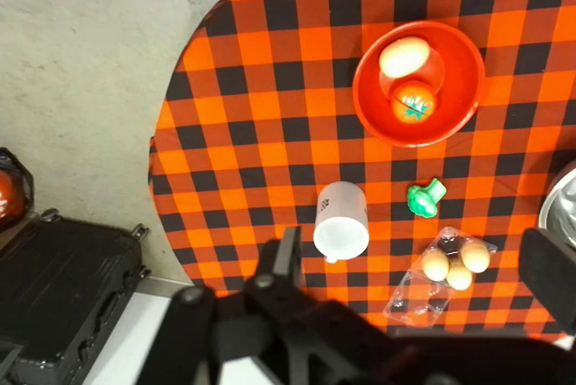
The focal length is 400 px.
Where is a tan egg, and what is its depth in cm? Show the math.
Position in the image: (433, 261)
Endpoints: (432, 248), (437, 280)
Size in the image = sqrt((437 - 432)^2 + (280 - 248)^2) = 32 px
True size ≈ 5.5 cm
Depth = focal length * true size / size in the image = 400 * 5.5 / 32 = 68.8 cm
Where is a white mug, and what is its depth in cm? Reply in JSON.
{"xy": [342, 237], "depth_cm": 58.4}
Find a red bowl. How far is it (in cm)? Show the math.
Position in the image: (453, 71)
Endpoints: (402, 146), (432, 21)
Size in the image = sqrt((432 - 402)^2 + (146 - 21)^2) = 129 px
True size ≈ 16.3 cm
Depth = focal length * true size / size in the image = 400 * 16.3 / 129 = 50.5 cm
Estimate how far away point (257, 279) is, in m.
0.115
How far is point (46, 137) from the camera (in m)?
1.448
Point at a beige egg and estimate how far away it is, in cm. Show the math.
Position in the image: (405, 55)
Endpoints: (380, 68), (428, 44)
Size in the image = sqrt((428 - 380)^2 + (68 - 44)^2) = 54 px
True size ≈ 6.4 cm
Depth = focal length * true size / size in the image = 400 * 6.4 / 54 = 47.4 cm
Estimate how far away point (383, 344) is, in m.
0.086
